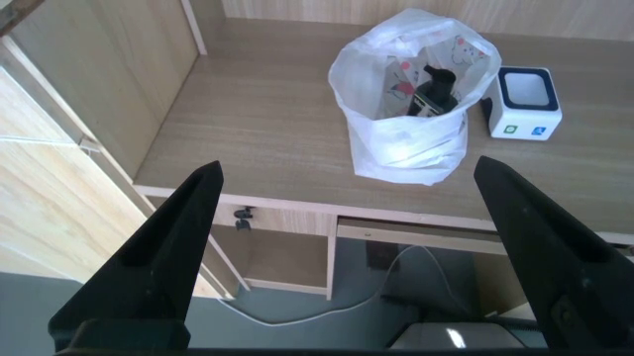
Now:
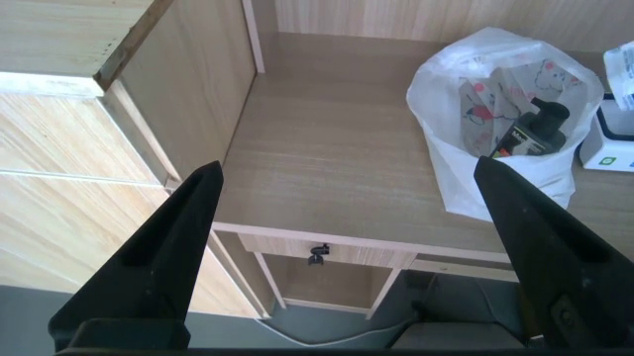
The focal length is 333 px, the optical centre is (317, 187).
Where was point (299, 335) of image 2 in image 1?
[263, 316]
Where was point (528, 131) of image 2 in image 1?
[425, 97]
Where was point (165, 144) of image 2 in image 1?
[75, 104]
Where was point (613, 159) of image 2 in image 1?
[515, 127]
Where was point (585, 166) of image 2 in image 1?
[493, 135]
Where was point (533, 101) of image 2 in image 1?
[427, 69]
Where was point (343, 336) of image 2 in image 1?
[303, 316]
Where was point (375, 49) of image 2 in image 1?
[316, 33]
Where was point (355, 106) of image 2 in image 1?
[288, 83]
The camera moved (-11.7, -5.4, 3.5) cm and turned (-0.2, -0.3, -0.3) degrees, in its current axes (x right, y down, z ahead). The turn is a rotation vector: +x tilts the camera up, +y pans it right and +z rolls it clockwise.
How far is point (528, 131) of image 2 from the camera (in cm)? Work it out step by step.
Match in image 1: (425, 97)
Lens distortion: small
With the camera's turn undone = (425, 97) rotated by (0.2, 0.3, 0.3) degrees = (428, 96)
Disparity in x = 428 − 528 = -100 px
Pixels from centre = 428 − 317 = 111 px
Depth = (focal length × move right − pixels from centre × move ahead) / disparity = (333 × (-11.7) − 111 × 3.5) / (-100) = (-3896.1 − 388.5) / (-100) = -4284.6 / (-100) = 42.8 cm
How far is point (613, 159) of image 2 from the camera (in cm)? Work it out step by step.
Match in image 1: (515, 127)
Lens distortion: small
With the camera's turn undone = (515, 127) rotated by (0.2, 0.3, 0.3) degrees = (518, 127)
Disparity in x = 518 − 613 = -95 px
Pixels from centre = 518 − 317 = 201 px
Depth = (focal length × move right − pixels from centre × move ahead) / disparity = (333 × (-11.7) − 201 × 3.5) / (-95) = (-3896.1 − 703.5) / (-95) = -4599.6 / (-95) = 48.4 cm
